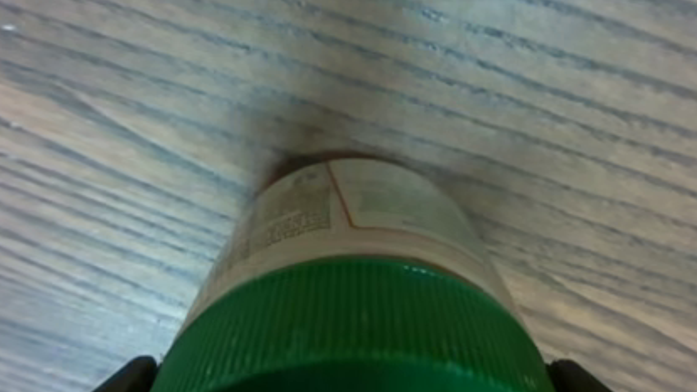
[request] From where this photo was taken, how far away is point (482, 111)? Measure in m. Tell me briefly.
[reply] Point (482, 111) sits 0.139 metres from the camera.
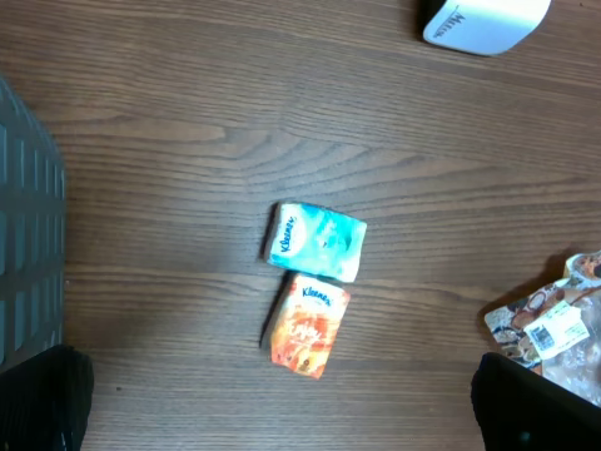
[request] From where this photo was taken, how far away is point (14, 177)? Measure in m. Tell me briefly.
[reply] Point (14, 177) sits 0.180 metres from the camera.
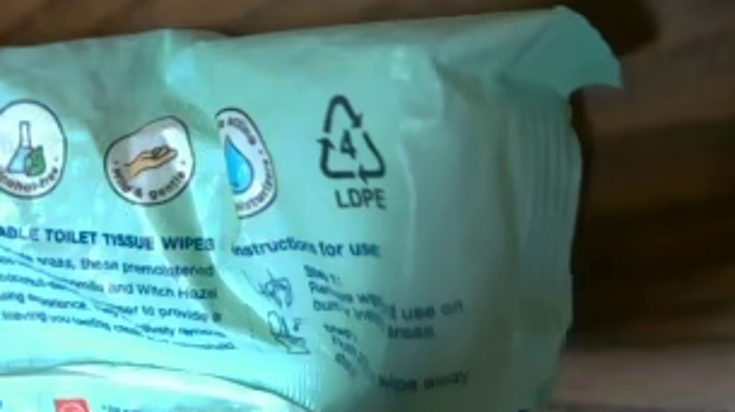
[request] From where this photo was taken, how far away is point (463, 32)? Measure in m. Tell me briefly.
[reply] Point (463, 32) sits 0.081 metres from the camera.
